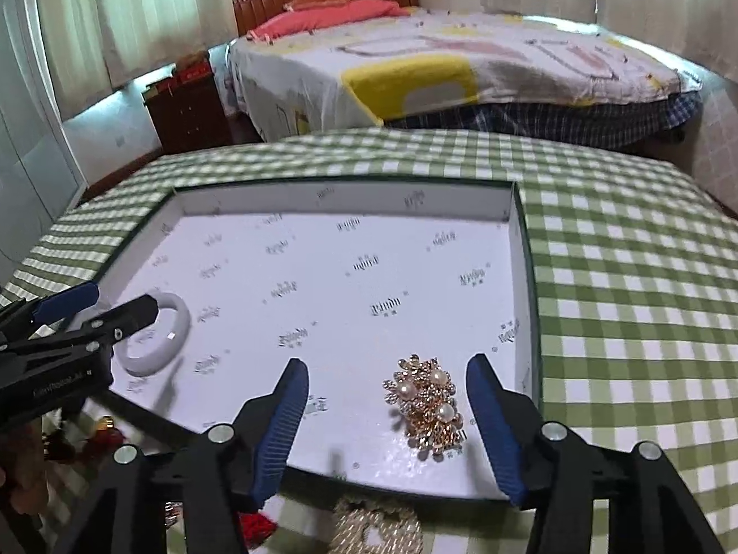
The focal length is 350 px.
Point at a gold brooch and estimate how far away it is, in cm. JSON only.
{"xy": [423, 390], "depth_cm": 16.0}
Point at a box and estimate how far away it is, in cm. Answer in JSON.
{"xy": [347, 275], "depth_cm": 23.5}
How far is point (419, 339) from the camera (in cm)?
19.3
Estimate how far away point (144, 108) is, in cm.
173.2
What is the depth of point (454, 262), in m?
0.232
